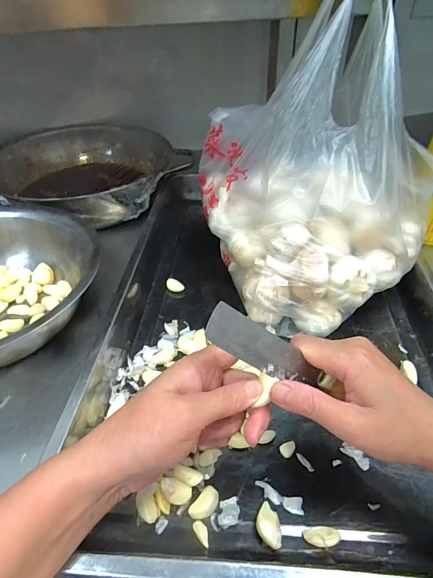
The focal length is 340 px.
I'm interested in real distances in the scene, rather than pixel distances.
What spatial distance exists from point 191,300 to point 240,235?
11.2cm

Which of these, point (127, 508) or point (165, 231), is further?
point (165, 231)

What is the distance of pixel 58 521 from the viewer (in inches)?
7.42

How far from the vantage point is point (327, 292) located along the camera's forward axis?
380mm

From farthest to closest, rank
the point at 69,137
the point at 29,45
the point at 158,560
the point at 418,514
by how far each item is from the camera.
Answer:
the point at 29,45 > the point at 69,137 > the point at 418,514 > the point at 158,560

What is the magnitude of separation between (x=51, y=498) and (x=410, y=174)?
17.16 inches

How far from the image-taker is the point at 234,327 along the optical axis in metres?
0.21

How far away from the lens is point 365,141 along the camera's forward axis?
1.170 feet

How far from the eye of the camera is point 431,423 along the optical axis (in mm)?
202

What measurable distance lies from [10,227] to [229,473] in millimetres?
422

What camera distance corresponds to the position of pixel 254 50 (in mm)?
1072

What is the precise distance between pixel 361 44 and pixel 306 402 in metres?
0.39

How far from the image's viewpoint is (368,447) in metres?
0.20

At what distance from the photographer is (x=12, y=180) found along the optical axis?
65.1cm

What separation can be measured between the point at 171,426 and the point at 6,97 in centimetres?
112.9

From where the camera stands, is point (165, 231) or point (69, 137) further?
point (69, 137)

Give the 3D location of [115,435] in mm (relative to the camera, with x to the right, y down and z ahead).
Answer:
(-59, 86, 193)

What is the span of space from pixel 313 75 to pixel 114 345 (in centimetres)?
35.8

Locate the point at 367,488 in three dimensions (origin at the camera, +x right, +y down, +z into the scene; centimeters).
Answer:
(13.3, 17.7, 27.8)

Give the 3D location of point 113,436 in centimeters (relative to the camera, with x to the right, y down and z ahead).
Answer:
(-5.9, 8.7, 19.2)

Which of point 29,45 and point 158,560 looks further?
point 29,45

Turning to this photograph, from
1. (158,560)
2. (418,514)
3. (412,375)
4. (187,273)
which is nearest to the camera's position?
(158,560)

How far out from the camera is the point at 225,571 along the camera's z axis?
0.665 feet
